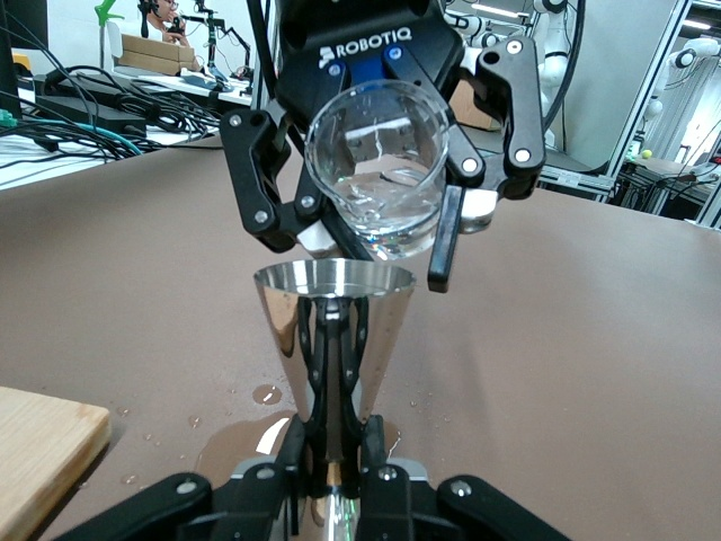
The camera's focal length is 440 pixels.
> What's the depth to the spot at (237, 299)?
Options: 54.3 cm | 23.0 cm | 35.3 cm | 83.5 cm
35.3 cm
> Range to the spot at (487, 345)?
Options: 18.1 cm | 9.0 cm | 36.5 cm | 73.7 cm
36.5 cm
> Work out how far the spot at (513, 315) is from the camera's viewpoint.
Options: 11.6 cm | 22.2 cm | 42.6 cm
42.6 cm
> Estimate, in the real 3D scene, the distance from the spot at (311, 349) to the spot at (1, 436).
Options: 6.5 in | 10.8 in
6.5 in
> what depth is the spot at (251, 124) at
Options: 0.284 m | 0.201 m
0.201 m
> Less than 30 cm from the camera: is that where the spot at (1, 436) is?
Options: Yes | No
Yes
